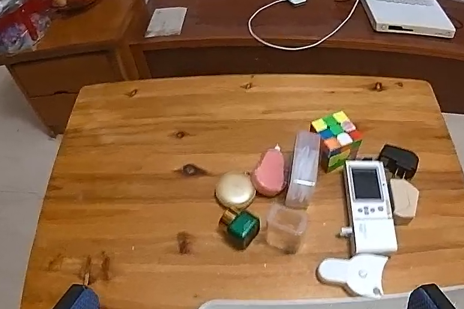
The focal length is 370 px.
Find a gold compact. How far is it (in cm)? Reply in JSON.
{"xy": [234, 188], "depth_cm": 47.4}
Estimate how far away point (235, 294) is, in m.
0.420
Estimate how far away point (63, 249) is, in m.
0.453
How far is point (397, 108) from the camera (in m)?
0.568
